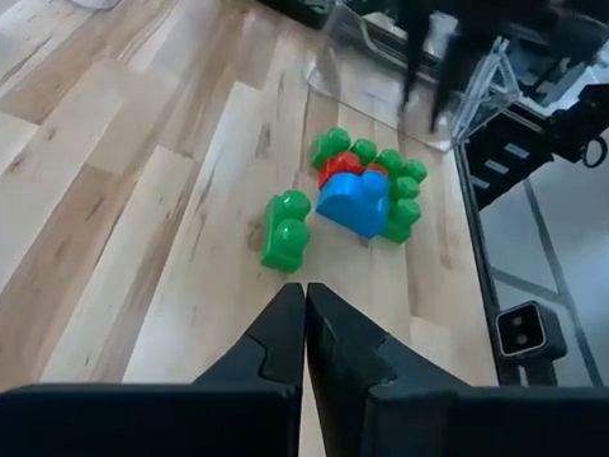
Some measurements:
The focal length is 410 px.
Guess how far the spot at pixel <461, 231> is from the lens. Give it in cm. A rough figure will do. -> Around 50 centimetres
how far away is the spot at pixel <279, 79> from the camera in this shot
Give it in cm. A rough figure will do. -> Around 51 centimetres
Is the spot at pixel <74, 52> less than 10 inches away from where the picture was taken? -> No
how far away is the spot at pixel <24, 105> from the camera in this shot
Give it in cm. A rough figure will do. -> Around 32 centimetres
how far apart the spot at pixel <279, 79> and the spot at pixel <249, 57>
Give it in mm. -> Around 46 millimetres
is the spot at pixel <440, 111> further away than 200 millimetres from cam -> Yes
